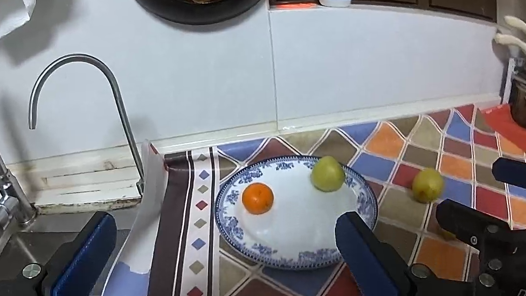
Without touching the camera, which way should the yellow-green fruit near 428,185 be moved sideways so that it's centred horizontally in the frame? Left
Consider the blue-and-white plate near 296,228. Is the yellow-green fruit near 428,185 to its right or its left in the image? Right
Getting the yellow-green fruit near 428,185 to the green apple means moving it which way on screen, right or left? Left
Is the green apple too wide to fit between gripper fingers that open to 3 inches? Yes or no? No
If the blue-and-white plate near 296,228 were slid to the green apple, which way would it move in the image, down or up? Up
